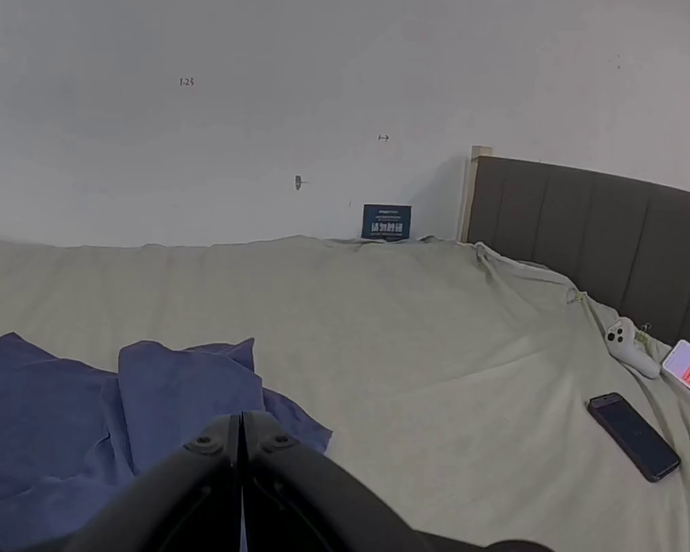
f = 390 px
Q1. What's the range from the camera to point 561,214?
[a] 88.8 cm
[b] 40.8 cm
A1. [a] 88.8 cm

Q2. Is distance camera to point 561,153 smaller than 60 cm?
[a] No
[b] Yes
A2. [a] No

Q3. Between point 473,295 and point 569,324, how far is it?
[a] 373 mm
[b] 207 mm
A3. [b] 207 mm

